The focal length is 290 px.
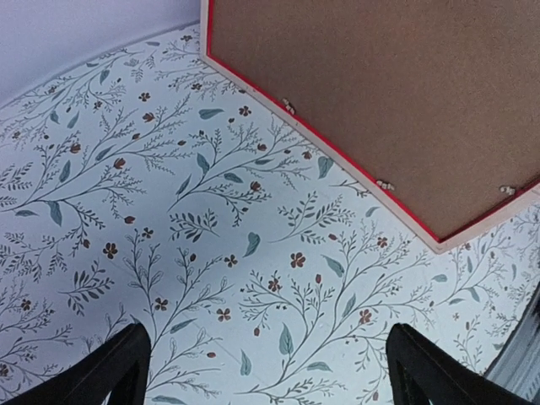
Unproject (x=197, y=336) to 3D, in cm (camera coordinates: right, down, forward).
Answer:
(-6.7, 13.1, 24.8)

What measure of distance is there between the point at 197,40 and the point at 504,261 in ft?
1.971

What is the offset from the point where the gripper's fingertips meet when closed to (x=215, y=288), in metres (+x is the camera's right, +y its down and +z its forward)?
(-0.051, 0.037, 0.176)

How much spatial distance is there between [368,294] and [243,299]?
0.437 feet

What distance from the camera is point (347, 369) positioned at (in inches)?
9.82

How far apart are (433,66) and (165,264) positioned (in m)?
0.313

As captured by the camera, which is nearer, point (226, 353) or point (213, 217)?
point (226, 353)

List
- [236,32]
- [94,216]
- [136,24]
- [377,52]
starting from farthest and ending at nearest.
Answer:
[136,24] → [236,32] → [94,216] → [377,52]

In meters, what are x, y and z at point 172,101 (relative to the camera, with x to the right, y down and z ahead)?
(-0.127, -0.130, 0.357)

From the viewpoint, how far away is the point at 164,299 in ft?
0.847

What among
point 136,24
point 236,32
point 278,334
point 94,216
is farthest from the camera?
point 136,24

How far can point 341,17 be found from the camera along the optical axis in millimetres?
232

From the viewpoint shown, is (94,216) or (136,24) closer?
(94,216)

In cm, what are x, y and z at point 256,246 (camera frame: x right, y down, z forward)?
(-1.2, 5.0, 29.3)

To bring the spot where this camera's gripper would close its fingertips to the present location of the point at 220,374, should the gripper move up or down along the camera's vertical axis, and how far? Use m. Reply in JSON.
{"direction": "down", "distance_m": 0.115}

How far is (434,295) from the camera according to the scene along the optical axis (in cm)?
29.3

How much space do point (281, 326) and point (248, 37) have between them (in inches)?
13.06

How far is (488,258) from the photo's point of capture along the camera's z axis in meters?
0.323

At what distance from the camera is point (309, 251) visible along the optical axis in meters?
0.298

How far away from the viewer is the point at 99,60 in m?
0.379

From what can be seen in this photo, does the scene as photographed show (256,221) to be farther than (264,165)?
No

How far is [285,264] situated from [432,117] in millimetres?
206

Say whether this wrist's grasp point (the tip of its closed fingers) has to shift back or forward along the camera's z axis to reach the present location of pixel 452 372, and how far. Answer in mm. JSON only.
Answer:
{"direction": "back", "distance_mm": 38}

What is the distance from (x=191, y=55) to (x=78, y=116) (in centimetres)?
19.4

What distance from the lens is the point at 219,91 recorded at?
37.3 cm

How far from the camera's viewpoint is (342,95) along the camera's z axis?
292 millimetres

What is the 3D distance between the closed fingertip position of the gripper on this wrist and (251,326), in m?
0.181
